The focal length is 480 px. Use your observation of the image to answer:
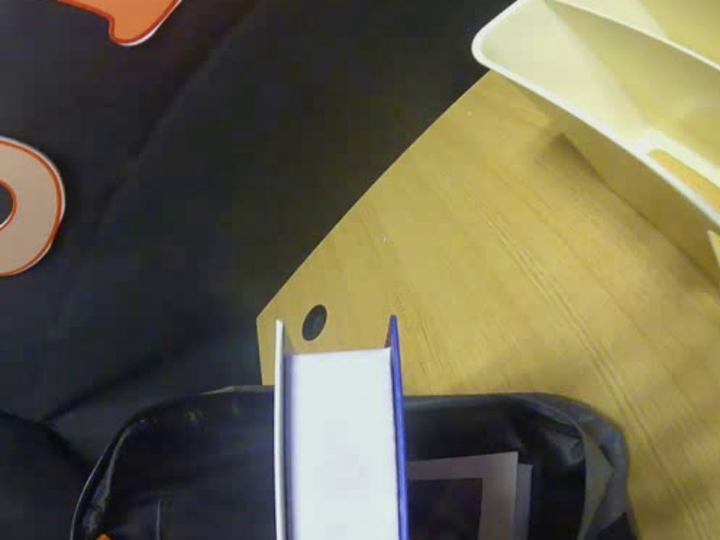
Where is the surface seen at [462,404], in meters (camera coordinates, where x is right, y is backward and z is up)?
(0.078, -0.328, -0.111)

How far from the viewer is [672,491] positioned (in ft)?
0.71

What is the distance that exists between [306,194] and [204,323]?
0.32m

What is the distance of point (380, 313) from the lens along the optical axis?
550 mm

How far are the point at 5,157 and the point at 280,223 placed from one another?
0.41 meters

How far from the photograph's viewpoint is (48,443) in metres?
0.71

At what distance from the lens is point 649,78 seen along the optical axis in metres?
0.30

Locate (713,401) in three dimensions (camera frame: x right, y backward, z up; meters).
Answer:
(0.230, -0.225, -0.079)

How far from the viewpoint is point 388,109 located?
59.9 cm

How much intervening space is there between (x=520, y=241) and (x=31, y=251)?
619 millimetres

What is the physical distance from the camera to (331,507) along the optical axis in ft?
0.35

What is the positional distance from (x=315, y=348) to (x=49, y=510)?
0.59 meters

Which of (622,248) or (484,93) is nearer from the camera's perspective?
(622,248)

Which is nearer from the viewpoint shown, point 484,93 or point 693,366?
point 693,366

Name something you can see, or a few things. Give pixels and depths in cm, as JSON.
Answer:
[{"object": "open grey fabric schoolbag", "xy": [557, 466], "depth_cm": 25.6}]

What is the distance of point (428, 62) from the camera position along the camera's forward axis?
558mm

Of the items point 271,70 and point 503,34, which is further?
point 271,70

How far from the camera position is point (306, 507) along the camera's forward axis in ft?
0.35
